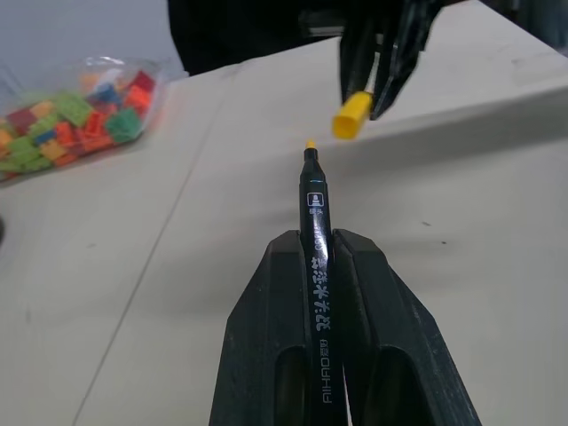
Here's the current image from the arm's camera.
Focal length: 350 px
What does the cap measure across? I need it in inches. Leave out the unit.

0.5

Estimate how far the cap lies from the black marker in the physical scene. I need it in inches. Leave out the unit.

2.5

